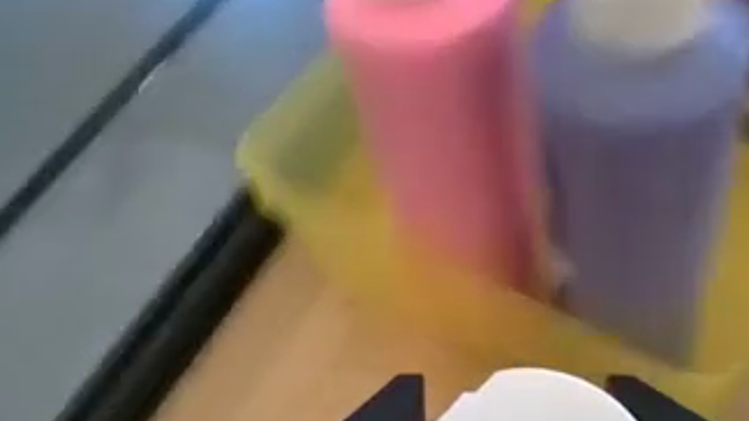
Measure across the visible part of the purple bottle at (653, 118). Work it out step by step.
Physical size ~ 4.4 cm
Opposite edges: (539, 91), (737, 138)
Size in pixels = sqrt((737 - 539)**2 + (138 - 91)**2) = 204 px
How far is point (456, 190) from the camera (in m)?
0.208
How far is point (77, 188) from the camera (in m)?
1.609
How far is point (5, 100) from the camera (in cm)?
183.2
